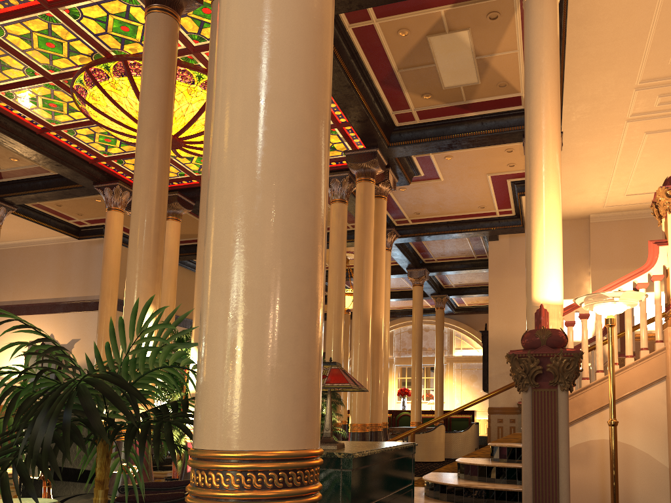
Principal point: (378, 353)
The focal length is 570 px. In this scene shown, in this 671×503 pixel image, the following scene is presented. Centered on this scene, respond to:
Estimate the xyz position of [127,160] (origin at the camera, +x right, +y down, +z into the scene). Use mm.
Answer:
(-5183, -3911, 11550)

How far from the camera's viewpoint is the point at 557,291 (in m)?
5.45

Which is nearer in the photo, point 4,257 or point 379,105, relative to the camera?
point 379,105

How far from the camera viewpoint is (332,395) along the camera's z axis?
996cm

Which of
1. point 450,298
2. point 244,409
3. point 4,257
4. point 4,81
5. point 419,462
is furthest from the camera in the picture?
point 450,298

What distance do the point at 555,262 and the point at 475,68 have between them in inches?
178

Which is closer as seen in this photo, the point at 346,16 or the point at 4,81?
the point at 346,16

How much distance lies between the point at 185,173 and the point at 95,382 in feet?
38.9

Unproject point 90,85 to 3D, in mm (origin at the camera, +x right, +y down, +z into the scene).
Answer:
(-4437, -4039, 8597)

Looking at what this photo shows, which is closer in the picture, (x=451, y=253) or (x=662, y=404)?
(x=662, y=404)

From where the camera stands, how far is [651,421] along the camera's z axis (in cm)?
518

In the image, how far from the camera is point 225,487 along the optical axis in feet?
4.71

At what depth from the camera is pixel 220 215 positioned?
154 centimetres

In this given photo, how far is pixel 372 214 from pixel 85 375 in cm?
929

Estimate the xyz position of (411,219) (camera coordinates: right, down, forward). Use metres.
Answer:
(0.76, -3.49, 14.94)

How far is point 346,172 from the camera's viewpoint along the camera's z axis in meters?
11.3

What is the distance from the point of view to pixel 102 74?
837 cm

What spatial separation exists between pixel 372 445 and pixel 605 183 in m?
11.8

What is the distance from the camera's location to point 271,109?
1.55 metres

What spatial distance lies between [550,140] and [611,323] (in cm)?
211

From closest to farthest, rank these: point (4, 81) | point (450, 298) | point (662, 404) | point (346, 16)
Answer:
point (662, 404), point (346, 16), point (4, 81), point (450, 298)

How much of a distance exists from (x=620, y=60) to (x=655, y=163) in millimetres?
4016

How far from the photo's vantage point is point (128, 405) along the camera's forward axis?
1.98 m
